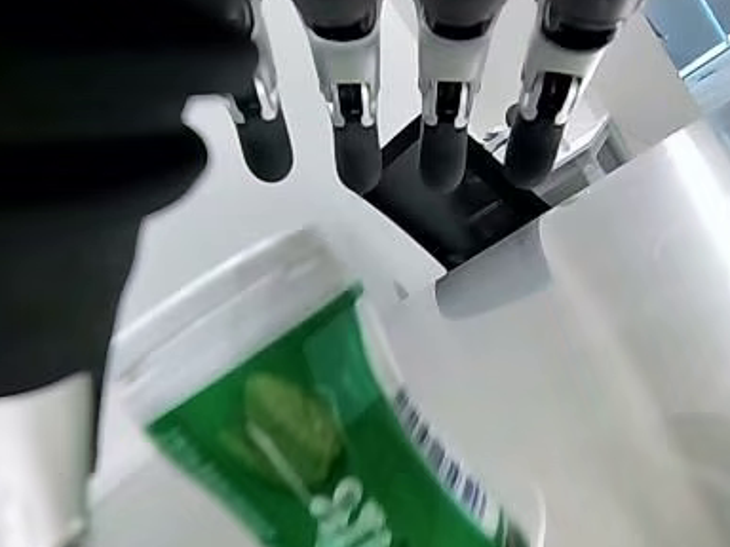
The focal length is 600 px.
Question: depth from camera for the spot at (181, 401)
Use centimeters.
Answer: 12.1cm, roughly.

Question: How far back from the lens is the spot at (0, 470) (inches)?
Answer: It's about 2.5in away.

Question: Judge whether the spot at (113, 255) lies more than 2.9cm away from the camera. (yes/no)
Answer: yes

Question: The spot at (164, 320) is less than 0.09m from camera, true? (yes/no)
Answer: no

